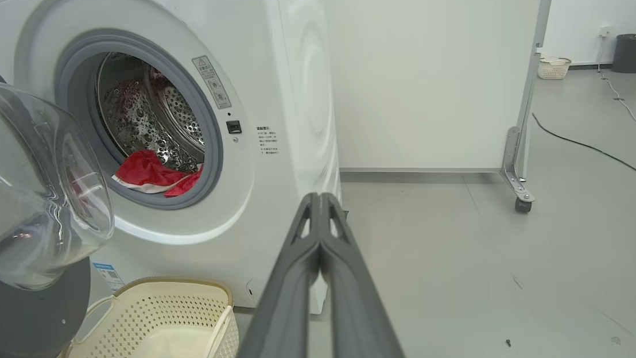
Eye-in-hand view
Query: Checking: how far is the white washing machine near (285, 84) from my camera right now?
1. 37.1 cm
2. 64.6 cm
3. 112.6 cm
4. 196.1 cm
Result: 1
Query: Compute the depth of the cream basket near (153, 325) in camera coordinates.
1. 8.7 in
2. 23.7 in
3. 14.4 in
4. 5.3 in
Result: 2
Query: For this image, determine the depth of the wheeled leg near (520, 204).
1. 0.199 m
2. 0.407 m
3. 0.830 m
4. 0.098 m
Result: 3
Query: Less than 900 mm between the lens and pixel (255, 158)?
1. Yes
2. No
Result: 1
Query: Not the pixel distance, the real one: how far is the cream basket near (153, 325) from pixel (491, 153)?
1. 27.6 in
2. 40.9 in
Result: 2
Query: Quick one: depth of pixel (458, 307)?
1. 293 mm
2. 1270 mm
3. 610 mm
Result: 3
